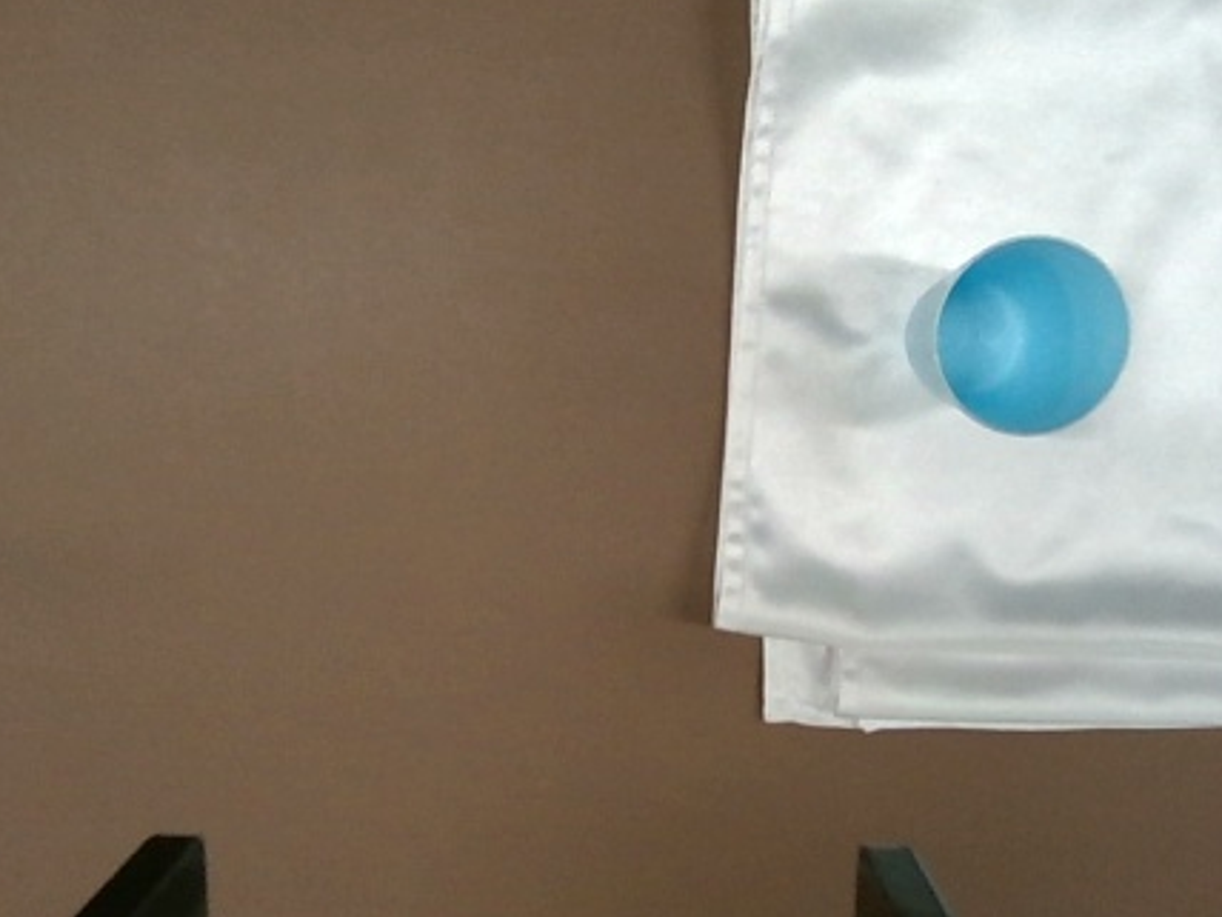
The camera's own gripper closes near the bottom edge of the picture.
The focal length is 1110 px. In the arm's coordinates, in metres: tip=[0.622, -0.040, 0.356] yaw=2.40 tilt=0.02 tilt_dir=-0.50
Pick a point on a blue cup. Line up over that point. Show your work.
Blue cup: at (1023, 338)
Spot straight below the gripper: (593, 541)
Gap right in the image: about 0.195 m
Gap up in the image: about 0.091 m
Image right, in the arm's axes = (cos(yaw), sin(yaw)) = (cos(2.40), sin(2.40)) = (-0.737, 0.675)
Image up, in the arm's axes = (-sin(yaw), cos(yaw)) = (-0.675, -0.737)
Move = gap right * image right + gap up * image up = 0.195 * (-0.737, 0.675) + 0.091 * (-0.675, -0.737) = (-0.205, 0.065) m
Goal = tip + move = (0.622, -0.040) + (-0.205, 0.065) = (0.417, 0.025) m
Distance to move = sqrt((-0.205)^2 + 0.065^2) = 0.215 m
Lined up already (within 0.02 m)? 0.215 >= 0.02, so no
